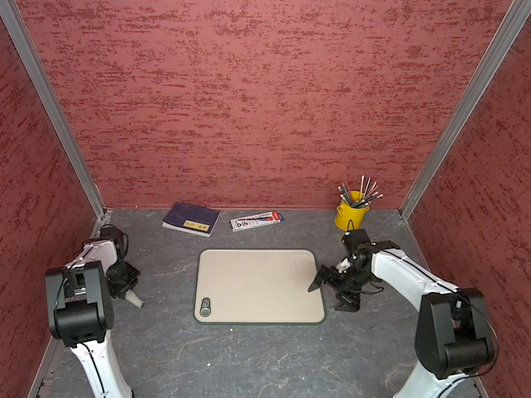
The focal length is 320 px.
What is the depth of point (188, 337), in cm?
91.5
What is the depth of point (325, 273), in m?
0.87
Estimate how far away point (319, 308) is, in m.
0.97
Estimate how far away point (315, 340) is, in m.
0.91
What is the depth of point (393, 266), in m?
0.62
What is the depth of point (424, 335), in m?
0.52
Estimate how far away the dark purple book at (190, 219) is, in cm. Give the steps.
Edges: (167, 213), (214, 225)
True size ≈ 18.9 cm
Size in pixels = √((214 - 167)² + (225 - 213)²) = 49 px
Distance from the camera = focal length × true size / size in pixels = 320 × 18.9 / 49 = 123.4 cm
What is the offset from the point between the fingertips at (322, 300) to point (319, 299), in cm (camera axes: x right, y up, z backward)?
1.0, -1.1, -7.0
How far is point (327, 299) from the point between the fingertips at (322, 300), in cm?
8.4
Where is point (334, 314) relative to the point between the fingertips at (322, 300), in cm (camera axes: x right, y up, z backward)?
5.1, -5.0, -4.8
